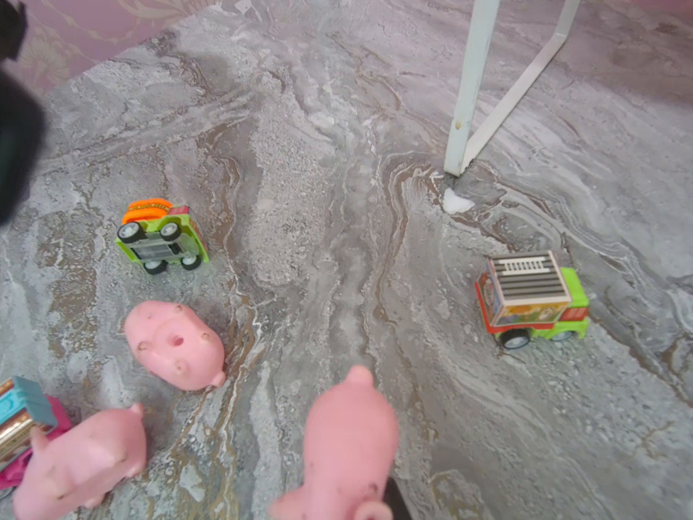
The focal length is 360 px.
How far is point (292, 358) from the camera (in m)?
0.184
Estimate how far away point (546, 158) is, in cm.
24.6
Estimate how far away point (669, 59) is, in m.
0.294
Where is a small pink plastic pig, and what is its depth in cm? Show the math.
Location: (179, 348)
Endpoints: (135, 307), (216, 386)
Size in the image = √((216 - 135)² + (386 - 307)²) = 113 px
Actual size ≈ 5.2 cm
Depth = focal length · actual size / size in the image = 360 · 5.2 / 113 = 16.6 cm
